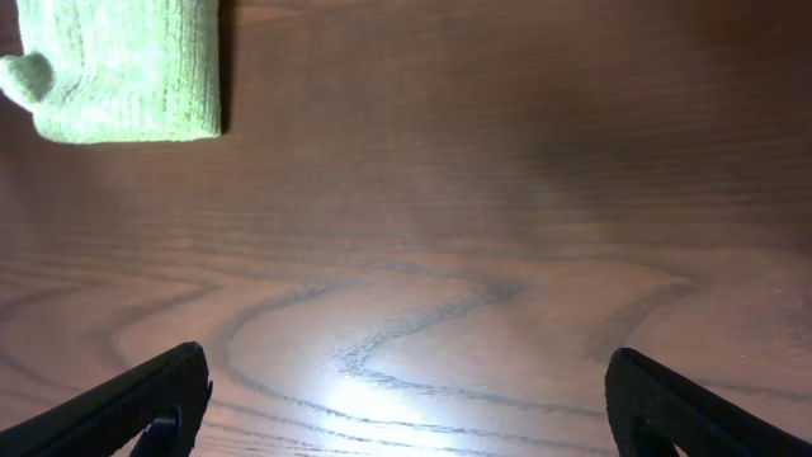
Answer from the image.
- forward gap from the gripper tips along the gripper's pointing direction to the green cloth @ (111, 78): 21 centimetres
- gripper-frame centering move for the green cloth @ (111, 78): 19 centimetres left, 5 centimetres up
